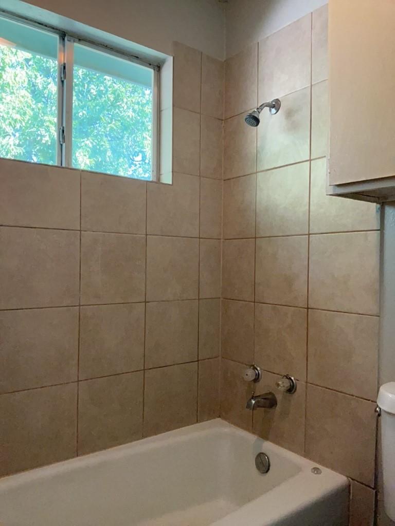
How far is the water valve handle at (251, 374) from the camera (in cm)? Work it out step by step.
Opposite edges: (252, 364), (252, 382)
Actual size ~ 8.7 cm
Apparent size = 382 - 364 = 18 px
Focal length ~ 410 px
Depth = focal length * actual size / apparent size = 410 * 8.7 / 18 = 198.2 cm
